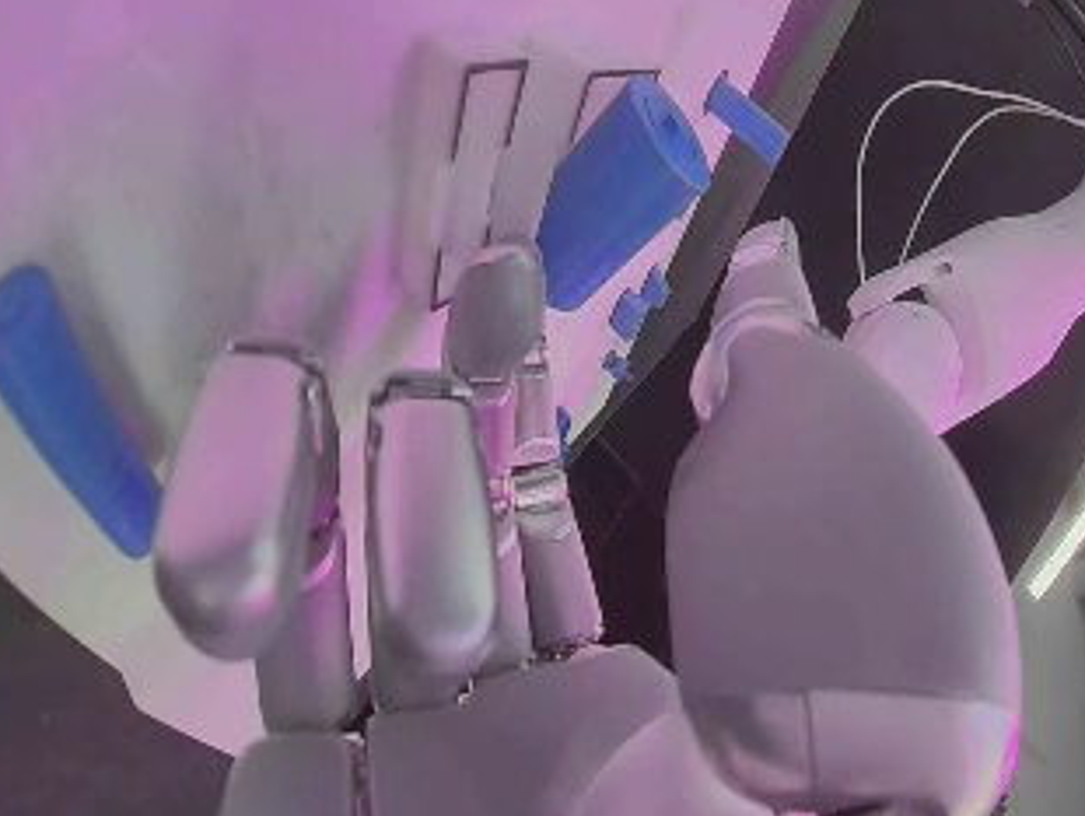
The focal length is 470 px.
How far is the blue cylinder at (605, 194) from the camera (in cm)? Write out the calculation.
Physical size ≈ 3.1 cm
Endpoints: (567, 156), (651, 240)
Size in the image = √((651 - 567)² + (240 - 156)²) = 119 px
Depth = focal length × physical size / size in the image = 470 × 3.1 / 119 = 12.2 cm
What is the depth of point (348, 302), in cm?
10.7
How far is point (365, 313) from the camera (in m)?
0.114
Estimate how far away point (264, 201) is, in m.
0.072
